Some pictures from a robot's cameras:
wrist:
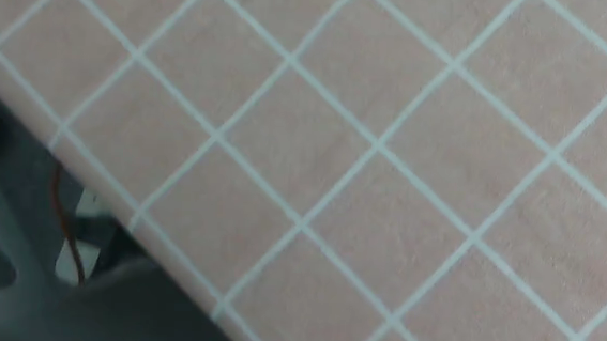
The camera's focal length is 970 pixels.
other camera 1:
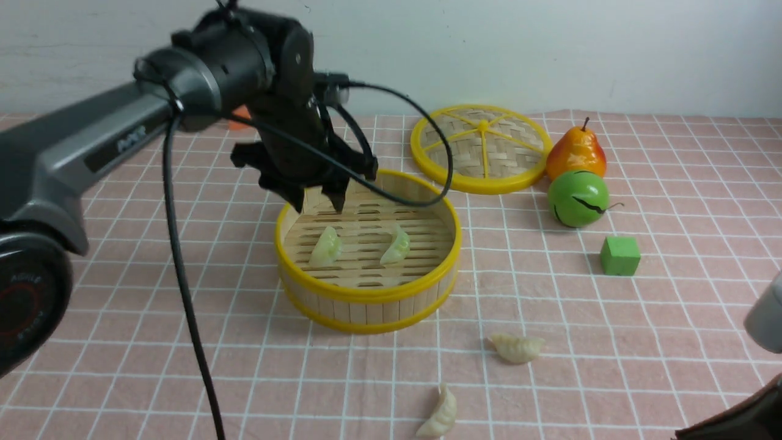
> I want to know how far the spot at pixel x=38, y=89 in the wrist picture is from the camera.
Approx. 39.9 cm.
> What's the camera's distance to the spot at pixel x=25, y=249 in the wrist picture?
Approx. 60.3 cm.
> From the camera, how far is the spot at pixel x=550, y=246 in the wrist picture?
Approx. 31.4 cm.
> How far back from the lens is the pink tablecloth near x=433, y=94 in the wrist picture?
Approx. 33.7 cm.
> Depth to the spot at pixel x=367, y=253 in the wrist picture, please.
Approx. 33.8 cm.
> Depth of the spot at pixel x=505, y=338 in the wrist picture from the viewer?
Approx. 31.6 cm.
